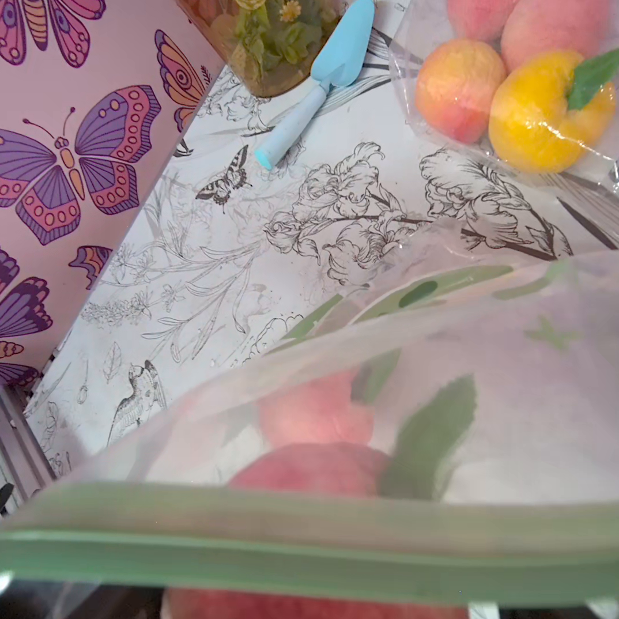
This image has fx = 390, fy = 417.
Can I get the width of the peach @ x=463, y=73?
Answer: approx. 6 centimetres
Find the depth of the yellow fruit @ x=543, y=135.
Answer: approx. 25 centimetres
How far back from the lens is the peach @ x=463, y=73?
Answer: approx. 28 centimetres
